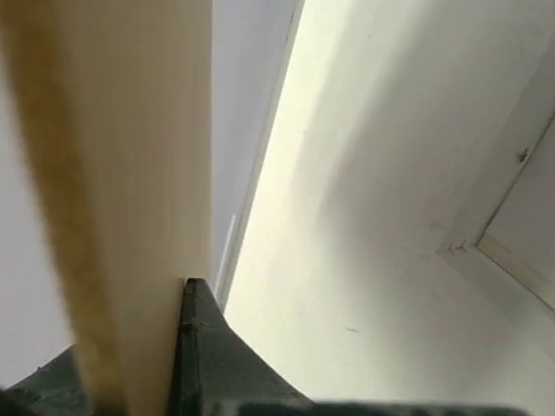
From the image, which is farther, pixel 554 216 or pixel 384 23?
pixel 384 23

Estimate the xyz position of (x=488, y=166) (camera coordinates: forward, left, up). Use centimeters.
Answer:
(36.8, -12.5, 2.5)

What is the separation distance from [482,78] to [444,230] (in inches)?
3.84

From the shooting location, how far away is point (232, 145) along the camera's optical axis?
0.61m

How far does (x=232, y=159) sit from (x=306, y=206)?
12.6cm

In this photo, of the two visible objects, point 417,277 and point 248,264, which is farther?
point 248,264

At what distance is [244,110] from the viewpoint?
59.5 centimetres

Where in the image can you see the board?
[129,95]

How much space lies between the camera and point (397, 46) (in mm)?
435

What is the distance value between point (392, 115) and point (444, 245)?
0.343 ft

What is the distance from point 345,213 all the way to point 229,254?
21.4cm

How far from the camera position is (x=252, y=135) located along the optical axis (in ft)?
2.00

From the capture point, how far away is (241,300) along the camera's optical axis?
621 millimetres

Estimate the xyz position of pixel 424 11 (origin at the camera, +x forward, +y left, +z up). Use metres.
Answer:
(0.414, -0.098, 0.134)

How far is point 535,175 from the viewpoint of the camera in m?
0.34

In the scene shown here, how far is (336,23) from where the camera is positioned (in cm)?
49.5

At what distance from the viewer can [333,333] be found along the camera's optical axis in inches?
19.23

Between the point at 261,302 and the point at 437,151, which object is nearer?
the point at 437,151
